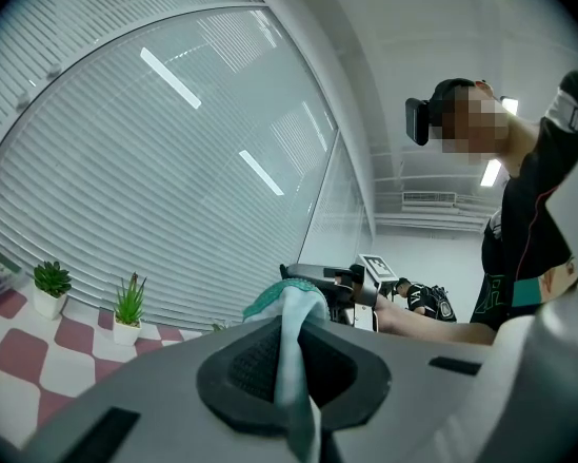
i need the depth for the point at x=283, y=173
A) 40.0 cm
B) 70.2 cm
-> B
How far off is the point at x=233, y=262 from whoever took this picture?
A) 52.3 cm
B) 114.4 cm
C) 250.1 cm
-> A
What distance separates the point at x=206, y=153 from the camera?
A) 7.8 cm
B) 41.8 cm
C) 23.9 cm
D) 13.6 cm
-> B
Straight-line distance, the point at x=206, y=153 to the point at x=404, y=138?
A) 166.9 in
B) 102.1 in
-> B
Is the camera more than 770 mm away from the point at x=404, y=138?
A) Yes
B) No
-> A
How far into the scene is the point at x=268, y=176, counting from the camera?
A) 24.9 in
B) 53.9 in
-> A
